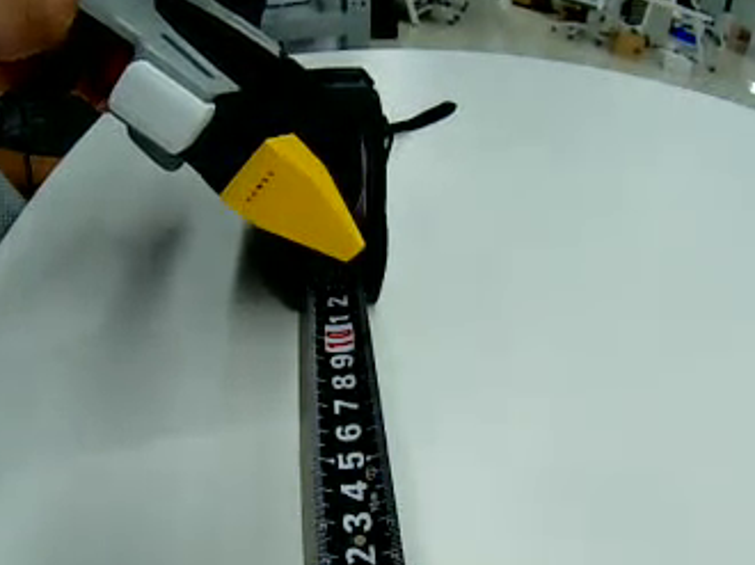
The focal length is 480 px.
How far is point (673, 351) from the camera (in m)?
0.192
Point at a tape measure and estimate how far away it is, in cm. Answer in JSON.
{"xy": [358, 536], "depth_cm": 11.9}
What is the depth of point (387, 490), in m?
0.128
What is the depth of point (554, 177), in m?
0.285
